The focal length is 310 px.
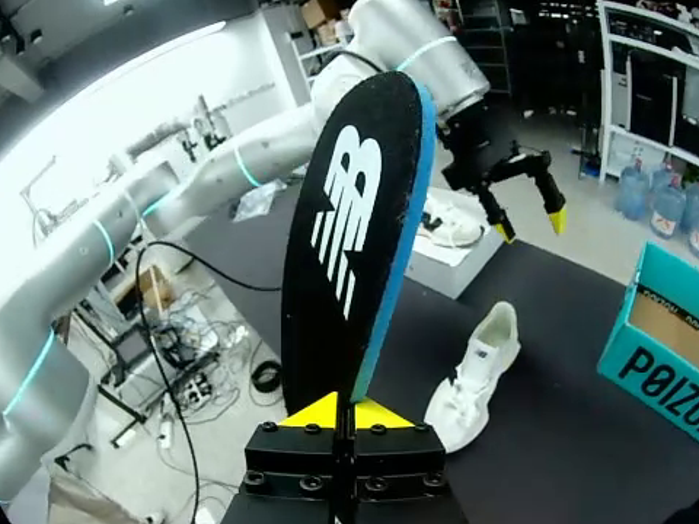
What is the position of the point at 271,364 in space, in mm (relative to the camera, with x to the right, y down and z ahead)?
(-446, 580, 1650)

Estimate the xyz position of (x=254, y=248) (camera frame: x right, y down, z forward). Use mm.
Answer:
(-370, -57, 1161)

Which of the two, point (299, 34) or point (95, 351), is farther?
point (299, 34)

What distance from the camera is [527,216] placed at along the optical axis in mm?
2067

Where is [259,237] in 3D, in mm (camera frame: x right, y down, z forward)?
(-360, -100, 1206)

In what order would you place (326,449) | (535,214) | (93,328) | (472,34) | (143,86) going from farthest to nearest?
(472,34)
(143,86)
(535,214)
(93,328)
(326,449)

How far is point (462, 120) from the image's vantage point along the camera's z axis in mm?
325

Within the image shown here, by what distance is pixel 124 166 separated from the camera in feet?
3.350

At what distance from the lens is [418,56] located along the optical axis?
290mm

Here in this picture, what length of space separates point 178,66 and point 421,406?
196.04 inches

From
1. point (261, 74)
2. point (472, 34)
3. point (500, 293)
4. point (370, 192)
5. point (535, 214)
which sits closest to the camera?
point (370, 192)

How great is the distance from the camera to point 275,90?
4444 mm

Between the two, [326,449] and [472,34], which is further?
[472,34]

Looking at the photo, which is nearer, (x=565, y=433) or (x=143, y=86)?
(x=565, y=433)

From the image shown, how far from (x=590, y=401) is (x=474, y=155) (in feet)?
1.644

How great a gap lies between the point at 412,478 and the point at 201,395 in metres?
1.921

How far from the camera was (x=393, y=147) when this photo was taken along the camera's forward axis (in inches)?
3.78

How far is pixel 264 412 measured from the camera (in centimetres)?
145.1

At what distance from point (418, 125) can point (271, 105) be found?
5244mm

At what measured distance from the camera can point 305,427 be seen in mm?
83

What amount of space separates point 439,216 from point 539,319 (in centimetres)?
40.1

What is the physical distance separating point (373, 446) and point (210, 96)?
4.986 m

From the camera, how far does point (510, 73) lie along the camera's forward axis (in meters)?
3.807
